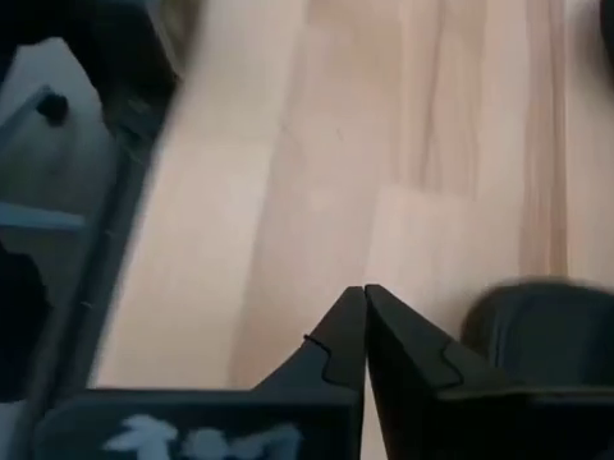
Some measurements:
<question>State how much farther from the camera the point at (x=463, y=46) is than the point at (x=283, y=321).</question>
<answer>Along the optical axis, the point at (x=463, y=46) lies beyond the point at (x=283, y=321) by 4.2 cm.</answer>
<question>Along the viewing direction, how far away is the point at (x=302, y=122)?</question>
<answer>Relative to the camera, the point at (x=302, y=122) sits at a depth of 17.8 cm.</answer>
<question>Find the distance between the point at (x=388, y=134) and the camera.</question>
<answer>The point at (x=388, y=134) is at a depth of 18.3 cm.</answer>
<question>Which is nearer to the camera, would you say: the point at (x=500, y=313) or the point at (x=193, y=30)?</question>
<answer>Of the point at (x=500, y=313) and the point at (x=193, y=30), the lower depth value goes to the point at (x=500, y=313).</answer>
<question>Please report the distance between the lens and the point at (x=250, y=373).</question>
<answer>Along the camera's viewing axis, the point at (x=250, y=373) is 15.3 cm out.</answer>
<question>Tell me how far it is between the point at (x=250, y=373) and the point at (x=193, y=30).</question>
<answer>Taking depth into account, the point at (x=250, y=373) and the point at (x=193, y=30) are 14.5 cm apart.</answer>
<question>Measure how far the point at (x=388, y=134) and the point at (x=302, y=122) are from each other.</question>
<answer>The vector from the point at (x=388, y=134) to the point at (x=302, y=122) has a length of 3.9 cm.</answer>
